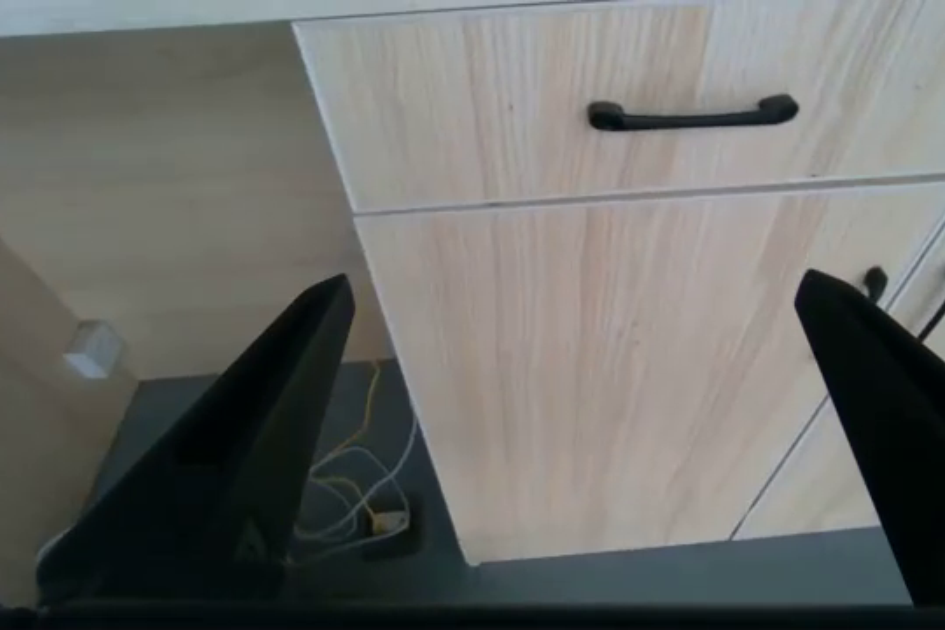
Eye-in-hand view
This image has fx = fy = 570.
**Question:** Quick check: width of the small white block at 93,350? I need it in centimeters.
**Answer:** around 11.1 centimeters

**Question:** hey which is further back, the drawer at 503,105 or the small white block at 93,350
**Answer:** the small white block

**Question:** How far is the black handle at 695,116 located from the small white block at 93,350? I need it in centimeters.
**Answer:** around 133.1 centimeters

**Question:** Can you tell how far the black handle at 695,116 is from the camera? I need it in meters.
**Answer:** around 0.363 meters

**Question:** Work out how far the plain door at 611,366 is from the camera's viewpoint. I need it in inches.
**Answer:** around 24.6 inches

